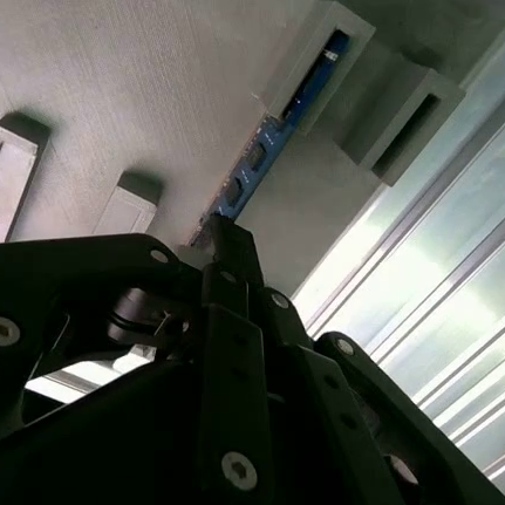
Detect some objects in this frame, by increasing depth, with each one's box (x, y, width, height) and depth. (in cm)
- gray plastic slot holder: [342, 55, 123, 130], 14.1 cm
- gray plastic slot holder: [257, 1, 118, 134], 14.2 cm
- gray plastic slot holder: [94, 172, 69, 64], 17.5 cm

